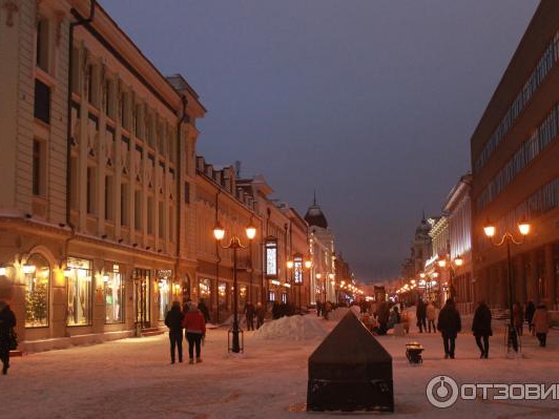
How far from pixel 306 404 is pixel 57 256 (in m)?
16.7

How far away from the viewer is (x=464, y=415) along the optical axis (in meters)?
11.0

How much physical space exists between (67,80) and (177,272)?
17.1 metres

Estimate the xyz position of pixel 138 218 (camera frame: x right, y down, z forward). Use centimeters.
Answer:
(-674, 45, 3762)

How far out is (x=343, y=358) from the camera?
11163mm

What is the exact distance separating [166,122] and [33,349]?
20.0 meters

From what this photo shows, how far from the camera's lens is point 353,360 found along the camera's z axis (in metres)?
11.1

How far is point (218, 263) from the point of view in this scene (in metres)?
54.3

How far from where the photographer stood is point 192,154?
46.2m

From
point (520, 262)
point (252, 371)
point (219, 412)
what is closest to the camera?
point (219, 412)

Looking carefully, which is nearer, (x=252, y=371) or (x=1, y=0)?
(x=252, y=371)

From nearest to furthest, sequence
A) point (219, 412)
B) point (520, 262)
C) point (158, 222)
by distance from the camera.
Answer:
1. point (219, 412)
2. point (158, 222)
3. point (520, 262)

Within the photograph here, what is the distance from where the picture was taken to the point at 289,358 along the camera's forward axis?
2262 cm

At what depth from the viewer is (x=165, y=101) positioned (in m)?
42.1

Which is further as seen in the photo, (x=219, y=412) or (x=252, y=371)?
(x=252, y=371)

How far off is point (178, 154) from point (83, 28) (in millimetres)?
14639

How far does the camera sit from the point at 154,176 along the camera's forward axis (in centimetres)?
3976

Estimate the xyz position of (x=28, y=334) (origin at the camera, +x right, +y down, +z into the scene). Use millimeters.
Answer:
(-7833, 3908, 24607)

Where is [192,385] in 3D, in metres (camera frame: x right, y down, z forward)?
(-1.68, 3.41, 15.26)

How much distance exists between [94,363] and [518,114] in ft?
126

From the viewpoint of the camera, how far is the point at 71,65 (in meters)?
28.9

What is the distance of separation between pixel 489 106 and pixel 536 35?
21.2 metres

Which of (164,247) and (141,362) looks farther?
(164,247)
